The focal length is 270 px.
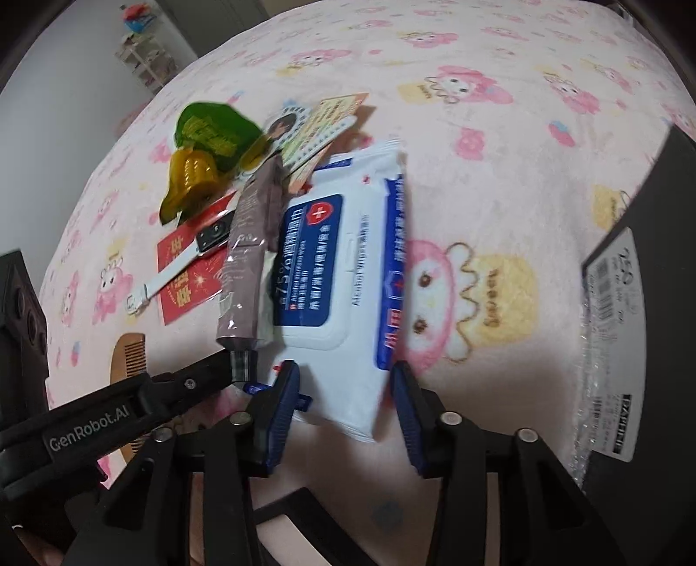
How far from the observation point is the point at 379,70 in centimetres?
19.6

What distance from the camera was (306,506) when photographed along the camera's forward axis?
102 millimetres

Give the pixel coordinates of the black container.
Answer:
[649, 304]

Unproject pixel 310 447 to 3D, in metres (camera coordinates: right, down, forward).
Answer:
(-0.016, 0.072, 0.113)

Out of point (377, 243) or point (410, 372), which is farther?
point (377, 243)

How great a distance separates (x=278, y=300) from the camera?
13.8 cm

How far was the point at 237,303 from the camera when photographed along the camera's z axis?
12.4 cm

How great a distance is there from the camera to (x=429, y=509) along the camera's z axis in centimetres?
8.6

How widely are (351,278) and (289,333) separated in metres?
0.041

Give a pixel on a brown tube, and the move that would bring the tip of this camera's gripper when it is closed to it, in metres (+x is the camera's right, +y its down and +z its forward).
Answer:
[252,257], offset (-0.048, -0.057, 0.003)

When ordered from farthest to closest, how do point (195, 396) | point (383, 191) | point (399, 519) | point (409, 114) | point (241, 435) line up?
1. point (409, 114)
2. point (383, 191)
3. point (195, 396)
4. point (399, 519)
5. point (241, 435)

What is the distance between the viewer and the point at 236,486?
0.048 metres

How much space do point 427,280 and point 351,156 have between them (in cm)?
9.6

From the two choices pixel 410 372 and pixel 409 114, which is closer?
pixel 410 372

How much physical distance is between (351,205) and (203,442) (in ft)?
0.416

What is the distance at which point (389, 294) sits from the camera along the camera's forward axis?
0.374 feet

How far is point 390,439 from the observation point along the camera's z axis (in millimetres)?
103

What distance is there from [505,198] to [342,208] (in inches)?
3.59

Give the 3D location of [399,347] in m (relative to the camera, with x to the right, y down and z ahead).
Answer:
(0.024, 0.022, 0.115)
